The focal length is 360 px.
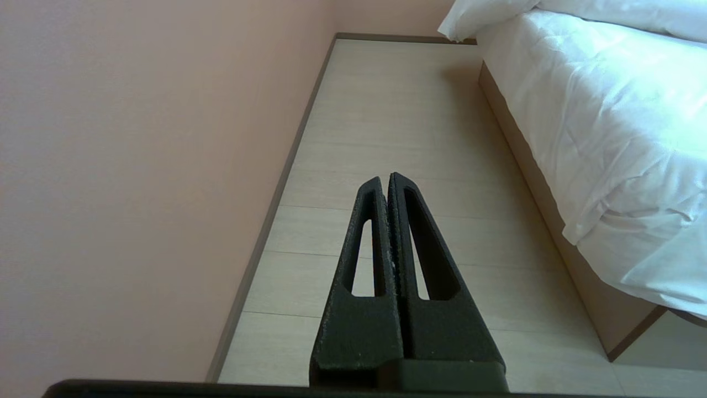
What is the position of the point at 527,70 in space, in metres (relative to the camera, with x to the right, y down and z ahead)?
(0.455, -0.350, 0.933)

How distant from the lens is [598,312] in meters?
0.83

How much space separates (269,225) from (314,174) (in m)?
0.29

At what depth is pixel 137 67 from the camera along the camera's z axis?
449 millimetres

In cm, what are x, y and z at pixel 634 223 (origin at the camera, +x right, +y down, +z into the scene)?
(41.1, 2.8, 52.0)

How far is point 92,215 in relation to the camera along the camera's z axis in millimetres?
385

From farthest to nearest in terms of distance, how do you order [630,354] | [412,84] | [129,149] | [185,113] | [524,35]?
1. [412,84]
2. [524,35]
3. [630,354]
4. [185,113]
5. [129,149]

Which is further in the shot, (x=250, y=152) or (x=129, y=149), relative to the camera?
(x=250, y=152)

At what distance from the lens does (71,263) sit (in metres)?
0.36

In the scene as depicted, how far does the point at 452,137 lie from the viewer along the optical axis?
58.51 inches

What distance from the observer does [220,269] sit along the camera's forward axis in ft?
2.45

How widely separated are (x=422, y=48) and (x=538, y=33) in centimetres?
147.4

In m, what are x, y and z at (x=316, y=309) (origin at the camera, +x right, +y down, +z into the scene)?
(-0.094, 0.260, 0.888)

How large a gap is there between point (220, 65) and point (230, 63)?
0.05 m

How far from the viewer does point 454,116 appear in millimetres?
1614

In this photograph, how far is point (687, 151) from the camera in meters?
0.47

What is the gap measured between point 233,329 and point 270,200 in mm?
398

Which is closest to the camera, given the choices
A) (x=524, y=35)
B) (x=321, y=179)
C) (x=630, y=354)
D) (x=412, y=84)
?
(x=630, y=354)

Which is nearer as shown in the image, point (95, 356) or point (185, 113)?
point (95, 356)

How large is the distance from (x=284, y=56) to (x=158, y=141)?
2.515ft

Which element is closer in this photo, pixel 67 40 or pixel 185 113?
pixel 67 40

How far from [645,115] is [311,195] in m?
0.89

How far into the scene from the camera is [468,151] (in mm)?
1411
